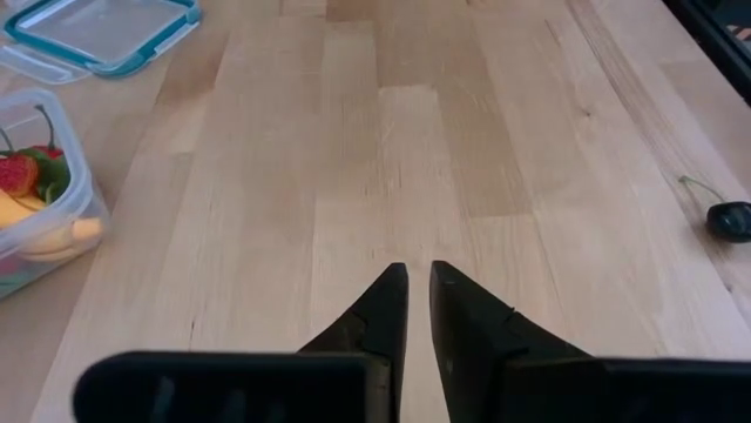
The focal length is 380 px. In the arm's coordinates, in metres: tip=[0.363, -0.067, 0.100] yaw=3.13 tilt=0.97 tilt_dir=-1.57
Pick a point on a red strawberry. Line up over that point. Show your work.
Red strawberry: pixel (19, 168)
Where the gripper would land: (405, 372)
Offset right in the picture ≈ -0.226 m
Offset up in the picture ≈ 0.105 m
Picture right, in the arm's axes = (cos(yaw), sin(yaw)) = (cos(3.13), sin(3.13)) = (-1.000, 0.012)
Picture up, in the arm's axes = (-sin(yaw), cos(yaw)) = (-0.012, -1.000)
Move = offset right × picture right + offset up × picture up = -0.226 × (-1.000, 0.012) + 0.105 × (-0.012, -1.000) = (0.225, -0.108) m
Goal = tip + move = (0.363, -0.067) + (0.225, -0.108) = (0.588, -0.175) m
Length of the move = √(0.225² + (-0.108)²) = 0.250 m
Lined up already (within 0.02 m)? 0.250 ≥ 0.02, so no
